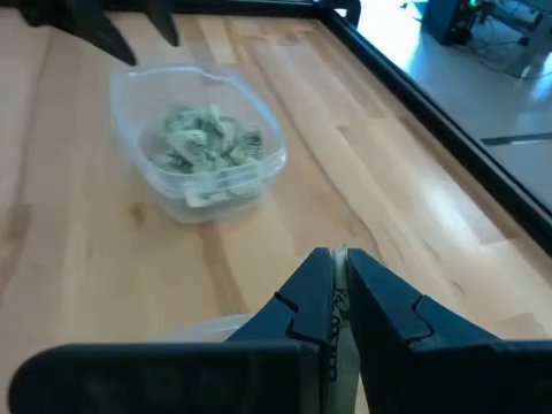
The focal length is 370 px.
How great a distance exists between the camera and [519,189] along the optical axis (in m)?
0.285

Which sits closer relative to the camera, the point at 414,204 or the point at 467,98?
the point at 414,204

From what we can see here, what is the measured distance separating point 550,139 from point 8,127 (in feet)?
8.684

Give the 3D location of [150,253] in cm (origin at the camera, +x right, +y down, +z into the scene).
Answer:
(-7.5, 2.8, 23.2)

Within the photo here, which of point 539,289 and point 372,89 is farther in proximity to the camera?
point 372,89

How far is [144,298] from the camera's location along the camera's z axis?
211 mm

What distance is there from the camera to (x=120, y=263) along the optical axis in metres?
0.225

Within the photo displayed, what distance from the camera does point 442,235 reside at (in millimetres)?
265

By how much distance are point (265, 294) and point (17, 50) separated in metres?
0.370

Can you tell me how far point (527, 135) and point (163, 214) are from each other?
2506 mm

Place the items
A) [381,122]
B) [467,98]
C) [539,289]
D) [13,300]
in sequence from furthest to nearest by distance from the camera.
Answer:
[467,98] > [381,122] > [539,289] > [13,300]

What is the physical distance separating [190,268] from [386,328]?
0.176 meters

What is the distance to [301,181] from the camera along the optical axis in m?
0.294

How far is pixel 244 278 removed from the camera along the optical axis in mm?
225

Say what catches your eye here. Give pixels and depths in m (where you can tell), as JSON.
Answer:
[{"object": "wider bin", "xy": [199, 150], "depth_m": 0.259}, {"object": "single Stevia packet", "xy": [337, 316]}]

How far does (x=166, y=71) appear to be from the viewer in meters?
0.310

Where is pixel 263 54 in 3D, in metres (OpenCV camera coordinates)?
(-0.014, -0.185, 0.456)

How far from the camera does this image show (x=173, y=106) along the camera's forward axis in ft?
1.033
